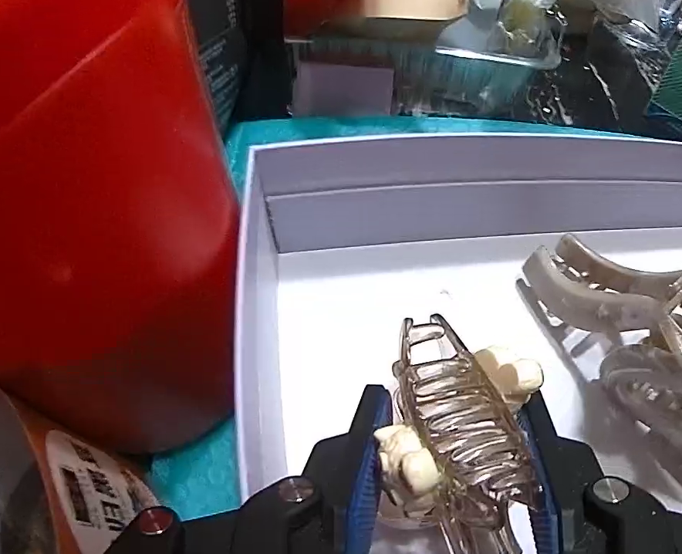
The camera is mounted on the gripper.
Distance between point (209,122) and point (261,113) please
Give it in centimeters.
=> 12.8
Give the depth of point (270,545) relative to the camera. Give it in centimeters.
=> 6.6
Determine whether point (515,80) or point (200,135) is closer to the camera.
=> point (200,135)
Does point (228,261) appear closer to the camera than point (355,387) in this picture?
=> Yep.
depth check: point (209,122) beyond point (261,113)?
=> Nope.
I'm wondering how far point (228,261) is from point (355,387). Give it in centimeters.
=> 6.3
